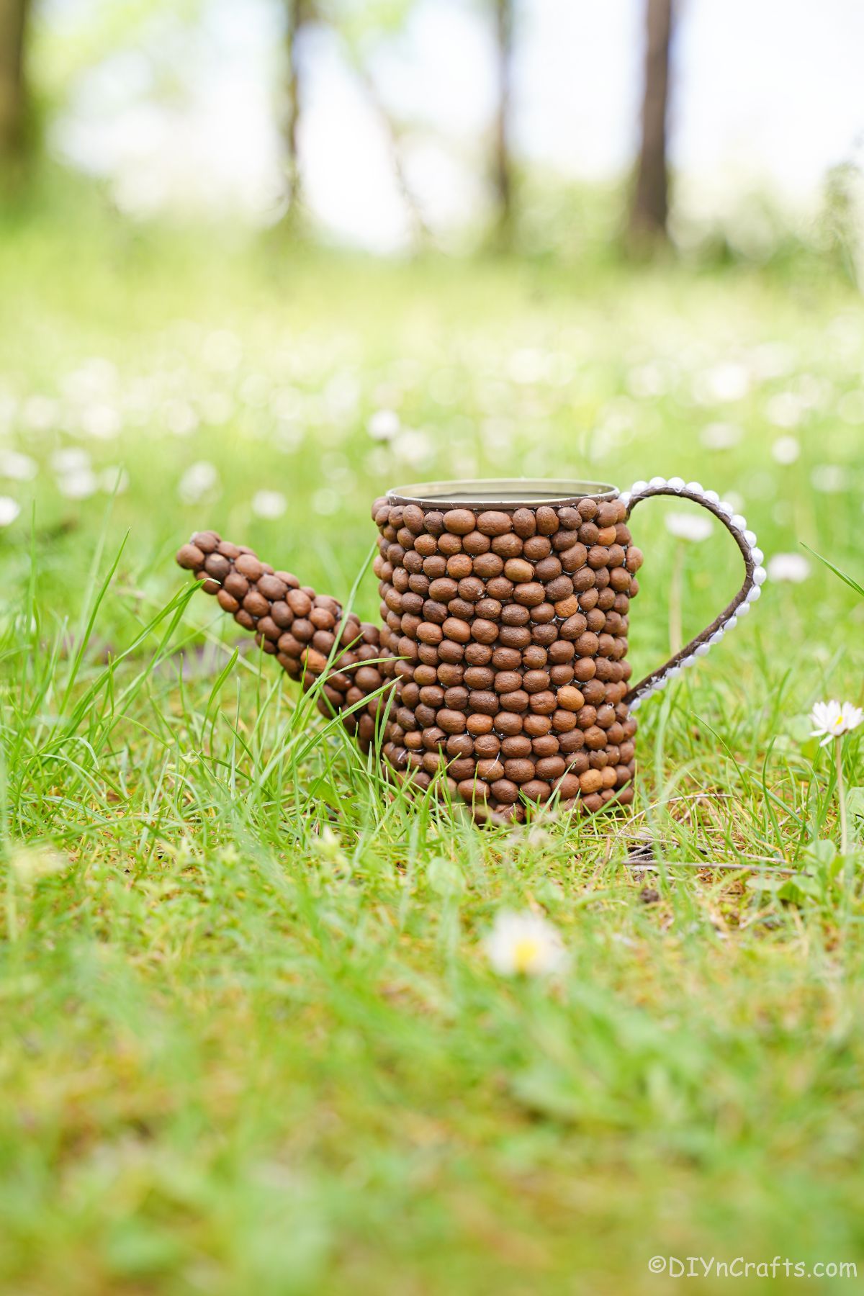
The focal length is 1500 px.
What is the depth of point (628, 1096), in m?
0.391
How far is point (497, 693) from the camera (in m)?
0.511
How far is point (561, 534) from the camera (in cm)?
50.2
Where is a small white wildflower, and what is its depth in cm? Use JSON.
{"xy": [525, 945], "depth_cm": 40.3}
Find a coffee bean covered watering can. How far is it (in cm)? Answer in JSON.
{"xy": [483, 638], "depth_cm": 50.6}
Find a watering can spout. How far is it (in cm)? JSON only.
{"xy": [298, 630], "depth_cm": 53.3}
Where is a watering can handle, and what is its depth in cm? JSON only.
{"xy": [740, 596], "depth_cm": 52.0}
